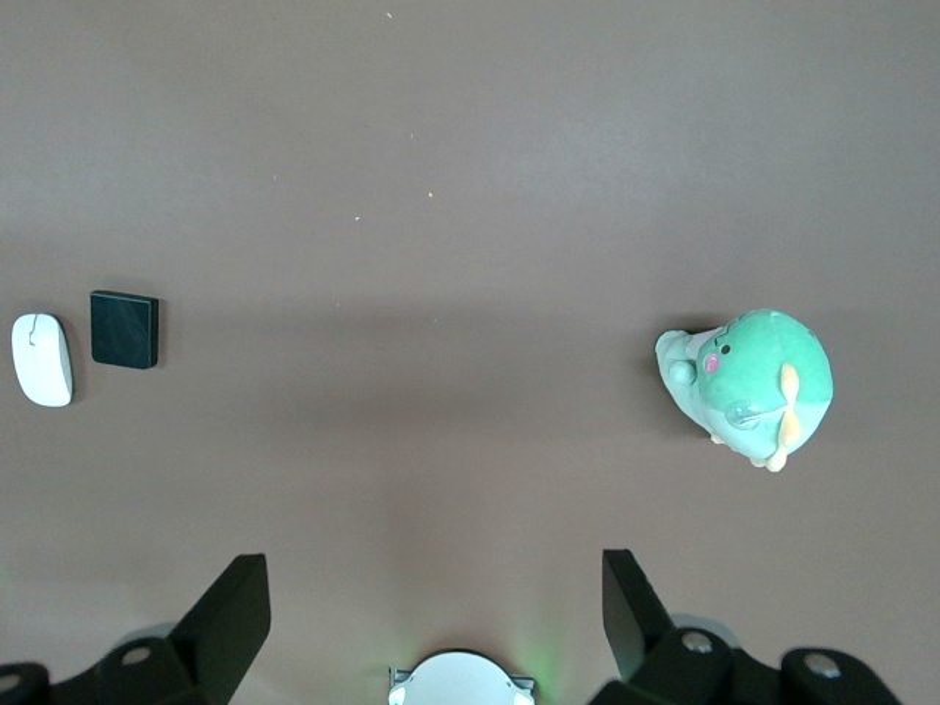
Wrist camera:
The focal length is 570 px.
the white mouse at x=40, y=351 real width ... 6.5 cm
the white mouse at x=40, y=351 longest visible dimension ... 11.2 cm
